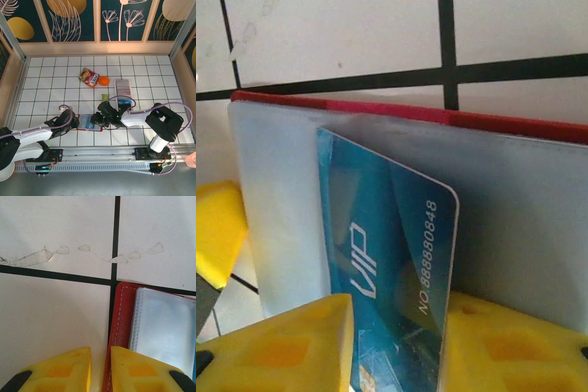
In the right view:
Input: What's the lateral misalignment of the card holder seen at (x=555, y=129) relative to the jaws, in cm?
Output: Right: 3.0 centimeters.
